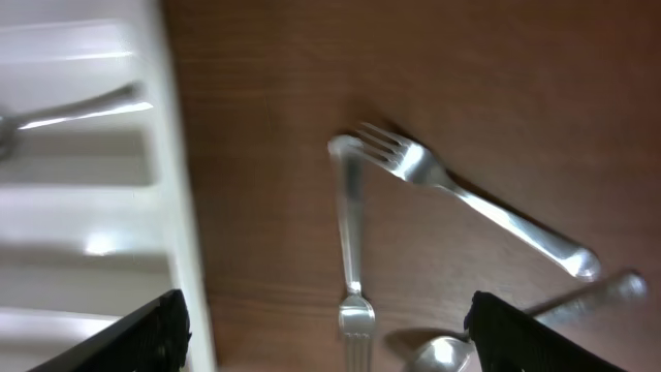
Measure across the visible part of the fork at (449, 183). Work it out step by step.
True size ~ 19.4 cm
Edge pixels: (358, 132), (600, 268)
Apparent size = sqrt((600 - 358)**2 + (268 - 132)**2) = 278 px
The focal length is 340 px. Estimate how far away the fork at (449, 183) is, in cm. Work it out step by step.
Distance from the camera = focal length * true size / apparent size = 340 * 19.4 / 278 = 23.7 cm
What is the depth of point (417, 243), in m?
0.247
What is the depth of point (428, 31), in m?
0.210
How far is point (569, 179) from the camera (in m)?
0.220
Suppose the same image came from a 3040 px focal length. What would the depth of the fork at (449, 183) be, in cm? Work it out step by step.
Distance from the camera = focal length * true size / apparent size = 3040 * 19.4 / 278 = 212.1 cm
